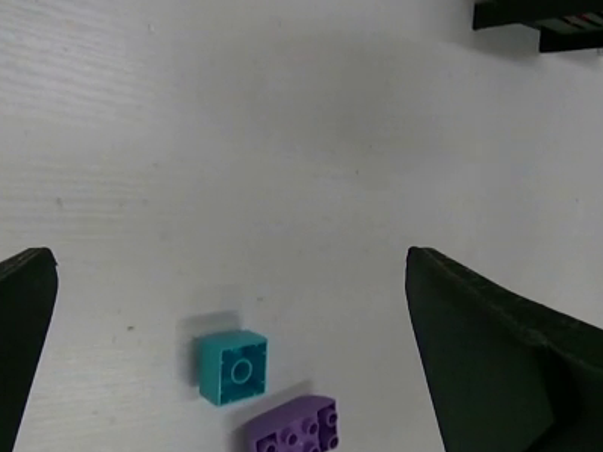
Operator: Which object, the spot at (x=590, y=419) or the spot at (x=475, y=53), has more distance to the camera?
Robot: spot at (x=475, y=53)
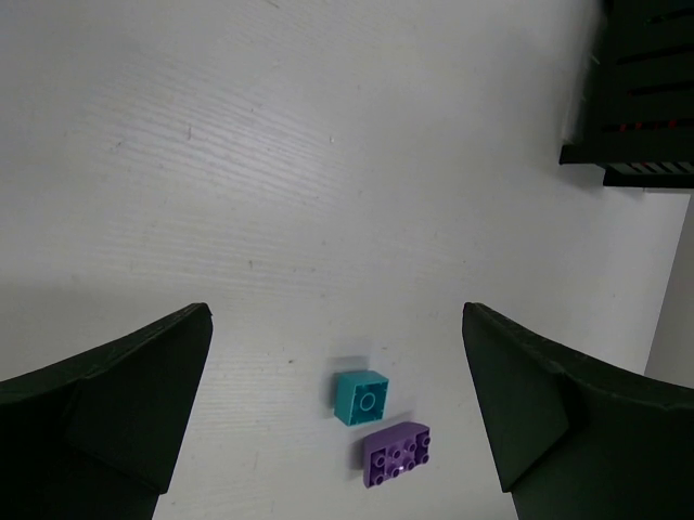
Operator: Which object, the spot at (x=104, y=303) or the spot at (x=288, y=380), has more distance to the camera?
Robot: spot at (x=288, y=380)
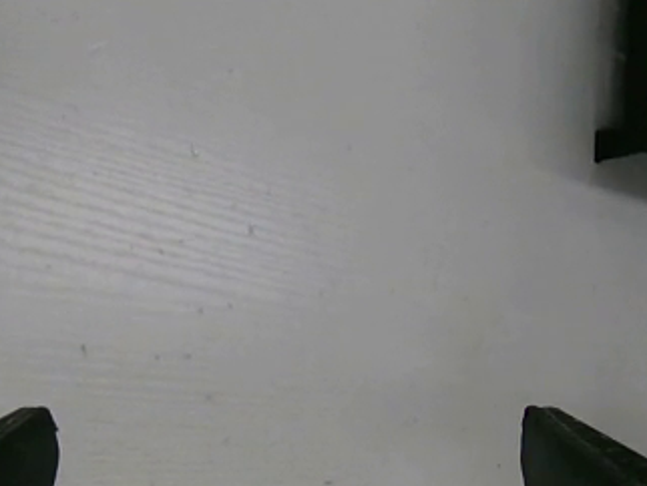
Operator: Which object, the spot at (x=583, y=472) or the spot at (x=575, y=215), has more distance to the camera?
Robot: spot at (x=575, y=215)
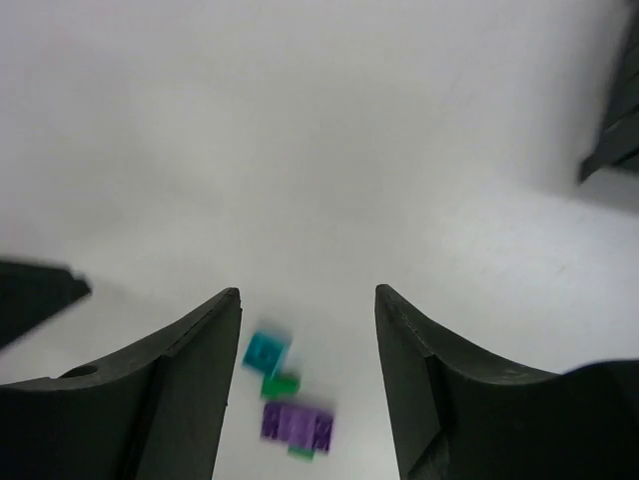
Operator: Which object, the spot at (x=206, y=281) or the spot at (x=13, y=149), has more distance to the camera?
Robot: spot at (x=13, y=149)
